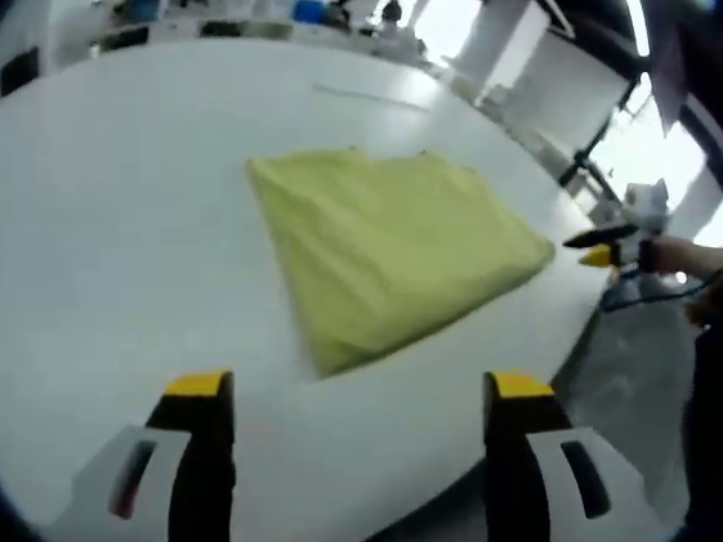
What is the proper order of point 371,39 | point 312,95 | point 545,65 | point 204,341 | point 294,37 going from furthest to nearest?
point 545,65
point 371,39
point 294,37
point 312,95
point 204,341

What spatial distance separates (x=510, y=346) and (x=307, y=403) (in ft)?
0.611

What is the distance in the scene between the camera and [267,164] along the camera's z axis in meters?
0.245

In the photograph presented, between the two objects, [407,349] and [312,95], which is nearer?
[407,349]

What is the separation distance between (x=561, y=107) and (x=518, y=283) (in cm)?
481.0

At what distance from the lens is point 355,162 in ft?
0.947

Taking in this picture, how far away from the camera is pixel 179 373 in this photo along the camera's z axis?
122 mm

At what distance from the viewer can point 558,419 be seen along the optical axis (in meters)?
0.067

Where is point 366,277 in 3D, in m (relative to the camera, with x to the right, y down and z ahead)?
(0.004, 0.005, 0.199)

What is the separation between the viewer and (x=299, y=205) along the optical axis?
8.55 inches

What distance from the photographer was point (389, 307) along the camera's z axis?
0.600 ft

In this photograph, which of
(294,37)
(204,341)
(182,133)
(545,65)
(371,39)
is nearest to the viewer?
(204,341)

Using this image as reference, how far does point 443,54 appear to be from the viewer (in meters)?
3.531

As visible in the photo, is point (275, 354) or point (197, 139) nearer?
point (275, 354)

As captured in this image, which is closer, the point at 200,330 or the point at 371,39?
the point at 200,330

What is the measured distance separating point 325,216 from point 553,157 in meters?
2.488

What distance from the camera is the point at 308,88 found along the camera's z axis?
0.430 m

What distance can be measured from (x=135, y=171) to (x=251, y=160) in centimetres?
12.5

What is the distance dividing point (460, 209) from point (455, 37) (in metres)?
5.135

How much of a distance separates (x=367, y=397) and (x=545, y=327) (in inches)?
8.94

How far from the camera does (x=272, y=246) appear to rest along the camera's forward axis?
0.198 meters

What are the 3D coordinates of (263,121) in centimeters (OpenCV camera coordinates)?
(-12.8, -19.5, 30.5)

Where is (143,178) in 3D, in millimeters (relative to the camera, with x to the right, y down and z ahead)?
(-205, -86, 187)
